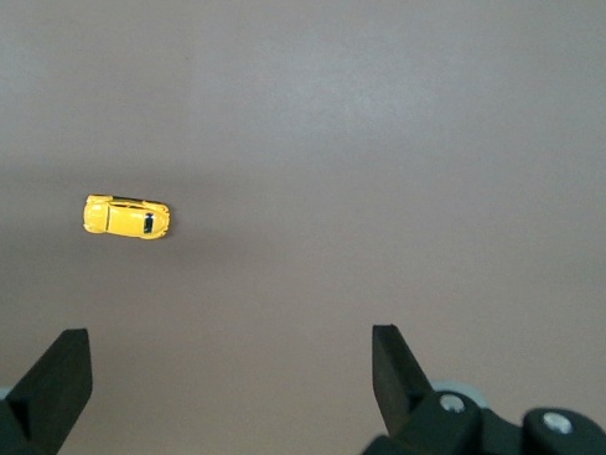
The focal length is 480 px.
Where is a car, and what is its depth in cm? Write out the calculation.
Pixel: (128, 217)
Edges: (83, 212), (170, 222)
Size in pixels = sqrt((170 - 83)^2 + (222 - 212)^2) = 88 px
True size ≈ 10.5 cm
Depth = focal length * true size / size in pixels = 480 * 10.5 / 88 = 57.3 cm
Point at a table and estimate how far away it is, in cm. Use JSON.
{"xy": [232, 350], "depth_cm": 62.7}
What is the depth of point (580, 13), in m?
0.599
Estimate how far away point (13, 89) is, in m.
0.602
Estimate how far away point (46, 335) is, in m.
0.624
